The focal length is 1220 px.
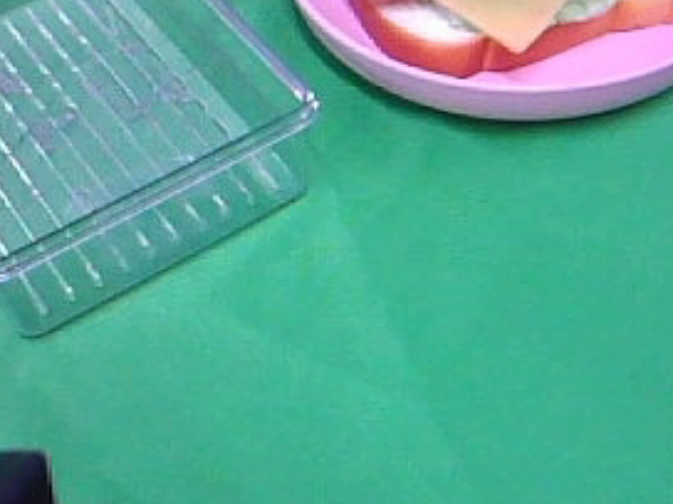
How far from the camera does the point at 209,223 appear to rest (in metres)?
0.450

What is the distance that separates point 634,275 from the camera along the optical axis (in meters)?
0.441

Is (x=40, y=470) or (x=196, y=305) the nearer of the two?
(x=40, y=470)

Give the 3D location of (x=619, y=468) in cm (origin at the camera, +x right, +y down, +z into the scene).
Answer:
(9.1, 7.0, 39.4)

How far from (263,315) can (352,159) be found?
3.22 inches

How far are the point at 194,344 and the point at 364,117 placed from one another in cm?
12.6

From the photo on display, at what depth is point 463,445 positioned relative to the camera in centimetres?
40.2

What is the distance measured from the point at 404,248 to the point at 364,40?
108mm

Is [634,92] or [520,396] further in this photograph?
[634,92]

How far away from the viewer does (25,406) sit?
421 mm

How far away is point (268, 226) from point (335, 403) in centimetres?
8.3

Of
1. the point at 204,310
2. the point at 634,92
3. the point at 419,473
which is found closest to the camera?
the point at 419,473

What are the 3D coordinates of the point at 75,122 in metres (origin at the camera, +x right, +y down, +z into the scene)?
(-0.107, -0.054, 0.504)

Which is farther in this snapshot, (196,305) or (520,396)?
(196,305)

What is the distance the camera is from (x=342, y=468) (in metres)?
0.400

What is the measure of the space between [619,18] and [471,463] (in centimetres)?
21.2

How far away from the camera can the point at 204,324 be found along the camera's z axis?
43.8 centimetres

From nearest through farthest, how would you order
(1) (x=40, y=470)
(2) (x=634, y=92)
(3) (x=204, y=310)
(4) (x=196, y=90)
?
(1) (x=40, y=470) < (3) (x=204, y=310) < (2) (x=634, y=92) < (4) (x=196, y=90)

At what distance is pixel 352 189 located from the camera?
474mm

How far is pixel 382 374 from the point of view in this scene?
421 mm

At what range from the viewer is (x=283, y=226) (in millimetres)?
464

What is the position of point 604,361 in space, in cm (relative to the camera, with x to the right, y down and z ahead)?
(9.2, 3.8, 42.0)

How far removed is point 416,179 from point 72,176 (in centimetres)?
13.6
